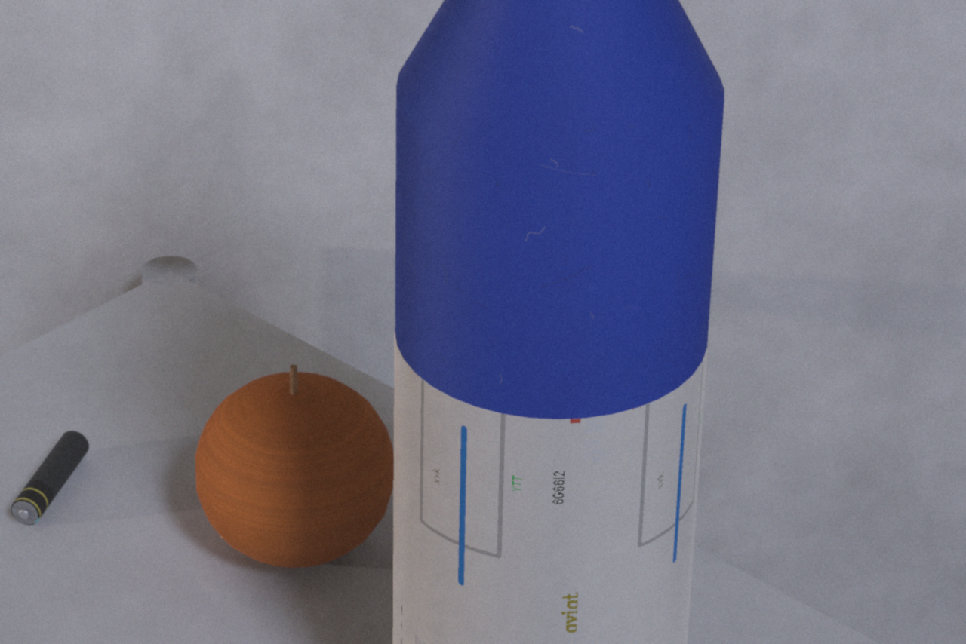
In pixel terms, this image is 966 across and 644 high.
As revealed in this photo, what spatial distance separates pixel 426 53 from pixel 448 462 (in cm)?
11.6

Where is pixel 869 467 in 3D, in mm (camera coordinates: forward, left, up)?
(1323, -165, -62)

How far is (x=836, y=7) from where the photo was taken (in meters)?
1.201

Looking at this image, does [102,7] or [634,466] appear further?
[102,7]

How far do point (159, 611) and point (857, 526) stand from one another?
42.4 centimetres

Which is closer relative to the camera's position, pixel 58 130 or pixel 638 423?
pixel 638 423

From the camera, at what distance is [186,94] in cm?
118.1

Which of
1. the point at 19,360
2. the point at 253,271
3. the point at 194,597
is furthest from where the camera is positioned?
the point at 253,271

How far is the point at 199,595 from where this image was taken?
1.019m

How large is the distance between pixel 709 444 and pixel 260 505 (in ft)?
1.148

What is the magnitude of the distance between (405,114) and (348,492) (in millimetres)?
216

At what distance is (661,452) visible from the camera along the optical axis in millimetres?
855

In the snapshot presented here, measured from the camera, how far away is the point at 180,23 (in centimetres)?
116.5

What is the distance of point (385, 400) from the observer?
1118 mm

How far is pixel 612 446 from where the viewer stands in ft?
2.764

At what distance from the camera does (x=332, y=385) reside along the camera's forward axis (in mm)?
1019

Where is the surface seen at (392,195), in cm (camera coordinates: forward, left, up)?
(121.8, 3.6, 5.0)
